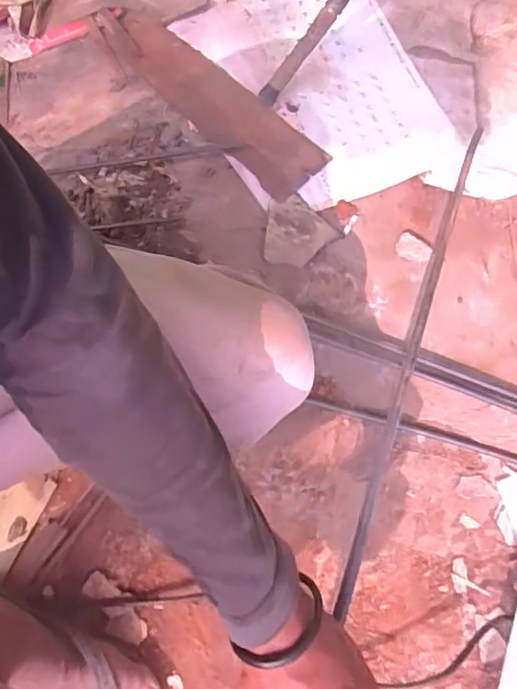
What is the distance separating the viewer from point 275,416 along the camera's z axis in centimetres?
49.3

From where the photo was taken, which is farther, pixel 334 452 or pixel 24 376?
pixel 334 452

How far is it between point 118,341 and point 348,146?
0.597 m

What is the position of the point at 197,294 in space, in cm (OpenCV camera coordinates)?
(-5.0, -4.3, 45.0)

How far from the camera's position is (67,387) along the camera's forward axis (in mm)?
300

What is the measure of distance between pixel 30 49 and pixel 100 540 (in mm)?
686

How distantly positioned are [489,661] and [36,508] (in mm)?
510

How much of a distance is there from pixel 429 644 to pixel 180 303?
0.485 metres

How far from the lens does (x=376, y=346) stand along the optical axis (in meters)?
0.713

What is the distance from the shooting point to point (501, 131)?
2.569 ft

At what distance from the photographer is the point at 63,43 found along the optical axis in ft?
2.485

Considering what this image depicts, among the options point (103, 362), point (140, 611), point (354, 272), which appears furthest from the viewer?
point (354, 272)

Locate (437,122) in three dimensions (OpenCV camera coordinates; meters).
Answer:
(0.252, -0.317, 0.769)

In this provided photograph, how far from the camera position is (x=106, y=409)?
303mm

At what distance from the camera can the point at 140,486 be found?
33.5 centimetres

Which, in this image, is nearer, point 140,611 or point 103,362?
point 103,362

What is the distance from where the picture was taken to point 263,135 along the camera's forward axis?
77.2 cm

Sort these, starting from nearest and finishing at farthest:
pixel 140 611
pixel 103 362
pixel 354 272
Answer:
pixel 103 362 < pixel 140 611 < pixel 354 272

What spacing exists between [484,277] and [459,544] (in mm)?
320

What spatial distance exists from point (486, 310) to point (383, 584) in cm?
34.7

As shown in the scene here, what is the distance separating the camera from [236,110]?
76.7 centimetres

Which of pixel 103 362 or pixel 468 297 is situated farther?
pixel 468 297

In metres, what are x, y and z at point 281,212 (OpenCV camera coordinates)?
(0.030, -0.185, 0.756)
